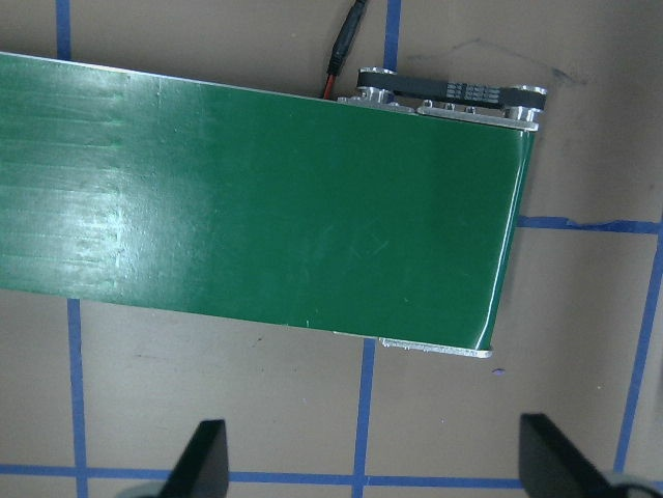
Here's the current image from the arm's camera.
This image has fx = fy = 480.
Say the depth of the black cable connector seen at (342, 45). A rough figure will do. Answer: around 14 in
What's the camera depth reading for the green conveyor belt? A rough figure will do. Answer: around 12 in
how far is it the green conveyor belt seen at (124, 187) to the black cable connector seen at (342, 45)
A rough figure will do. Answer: around 7 in
